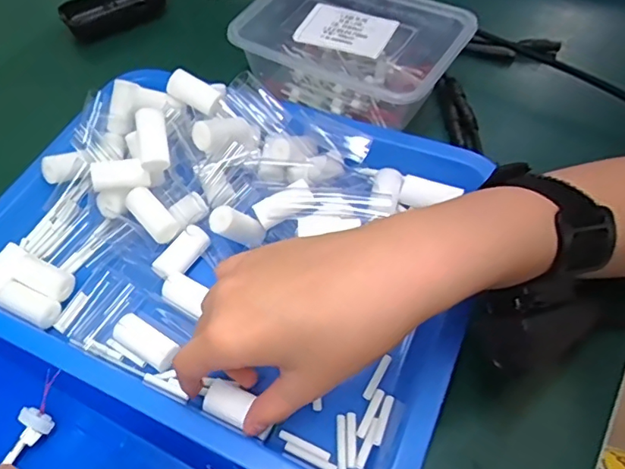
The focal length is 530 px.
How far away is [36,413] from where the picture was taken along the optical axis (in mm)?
283

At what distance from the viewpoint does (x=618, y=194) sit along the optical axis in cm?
32.9

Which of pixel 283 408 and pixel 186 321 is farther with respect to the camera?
pixel 186 321

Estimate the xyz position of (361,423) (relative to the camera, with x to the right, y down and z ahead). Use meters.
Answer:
(0.026, 0.109, 0.307)

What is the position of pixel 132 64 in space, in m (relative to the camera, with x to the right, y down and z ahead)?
(-0.193, -0.179, 0.541)

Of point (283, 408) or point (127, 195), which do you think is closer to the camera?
point (283, 408)

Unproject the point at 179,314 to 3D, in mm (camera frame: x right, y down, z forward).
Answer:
(-88, 52, 330)

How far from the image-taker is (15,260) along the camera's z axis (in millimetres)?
342

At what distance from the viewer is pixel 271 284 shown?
0.754 feet

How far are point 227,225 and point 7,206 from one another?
174mm

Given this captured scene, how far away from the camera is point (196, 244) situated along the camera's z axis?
36.2 cm

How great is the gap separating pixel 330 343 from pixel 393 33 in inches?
11.95

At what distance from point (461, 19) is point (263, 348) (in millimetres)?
340

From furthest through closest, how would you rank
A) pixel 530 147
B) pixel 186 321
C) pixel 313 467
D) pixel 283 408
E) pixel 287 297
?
pixel 530 147, pixel 186 321, pixel 313 467, pixel 283 408, pixel 287 297

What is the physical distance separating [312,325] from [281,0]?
0.346 meters

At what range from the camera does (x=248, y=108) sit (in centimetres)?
40.1

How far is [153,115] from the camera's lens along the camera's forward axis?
35.6 centimetres

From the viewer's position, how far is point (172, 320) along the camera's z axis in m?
0.327

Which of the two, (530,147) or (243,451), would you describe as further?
(530,147)

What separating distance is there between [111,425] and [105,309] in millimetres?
79

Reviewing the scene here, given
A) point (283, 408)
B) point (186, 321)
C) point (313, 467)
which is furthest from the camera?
point (186, 321)

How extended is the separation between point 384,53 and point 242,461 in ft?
1.122

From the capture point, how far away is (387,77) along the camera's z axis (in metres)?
0.472
